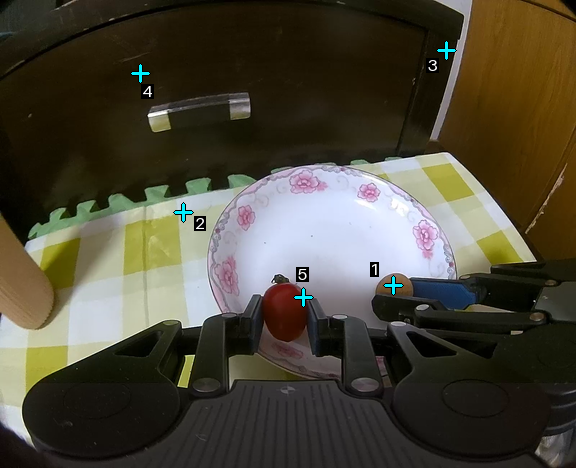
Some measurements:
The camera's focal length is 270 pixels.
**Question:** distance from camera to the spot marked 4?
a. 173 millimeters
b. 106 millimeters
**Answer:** a

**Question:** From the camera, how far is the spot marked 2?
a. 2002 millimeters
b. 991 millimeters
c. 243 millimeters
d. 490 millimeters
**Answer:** c

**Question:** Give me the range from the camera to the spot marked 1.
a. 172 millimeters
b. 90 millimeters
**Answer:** a

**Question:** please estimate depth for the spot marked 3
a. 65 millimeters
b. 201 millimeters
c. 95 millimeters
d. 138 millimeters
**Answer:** b

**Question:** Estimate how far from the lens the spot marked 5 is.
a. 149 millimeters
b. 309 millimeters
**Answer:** a

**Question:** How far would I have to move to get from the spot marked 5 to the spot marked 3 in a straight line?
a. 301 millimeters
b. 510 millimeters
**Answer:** a

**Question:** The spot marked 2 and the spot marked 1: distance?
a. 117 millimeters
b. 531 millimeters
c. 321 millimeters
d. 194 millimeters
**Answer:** d

